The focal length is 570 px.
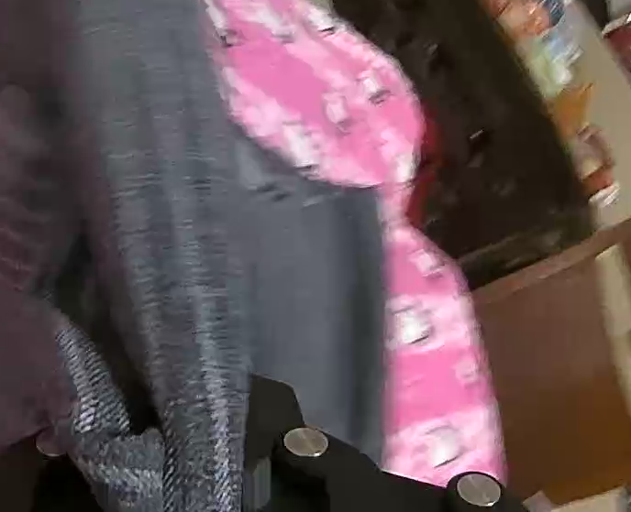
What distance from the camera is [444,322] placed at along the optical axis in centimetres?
67.0

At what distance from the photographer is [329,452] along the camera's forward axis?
0.275 ft

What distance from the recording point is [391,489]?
81mm

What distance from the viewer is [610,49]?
195.0 centimetres

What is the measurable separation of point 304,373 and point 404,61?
96.6 centimetres

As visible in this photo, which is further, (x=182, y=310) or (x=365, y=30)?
(x=365, y=30)

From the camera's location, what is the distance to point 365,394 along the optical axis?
395mm

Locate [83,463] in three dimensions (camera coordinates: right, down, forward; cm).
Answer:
(-3.1, 3.0, 7.2)

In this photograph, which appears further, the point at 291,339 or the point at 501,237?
the point at 501,237

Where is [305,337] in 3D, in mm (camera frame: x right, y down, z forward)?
(-6, 56, 391)

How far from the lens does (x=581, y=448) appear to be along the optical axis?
0.80 metres

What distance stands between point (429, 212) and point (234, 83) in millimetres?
754

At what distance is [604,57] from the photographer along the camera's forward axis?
1.91 m

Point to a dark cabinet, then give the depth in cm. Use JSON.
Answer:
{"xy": [469, 90], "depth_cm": 109.5}

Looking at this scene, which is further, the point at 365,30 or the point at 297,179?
the point at 365,30

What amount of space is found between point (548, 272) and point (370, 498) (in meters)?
0.87

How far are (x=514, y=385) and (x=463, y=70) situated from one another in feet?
2.06

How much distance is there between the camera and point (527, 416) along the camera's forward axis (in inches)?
33.11
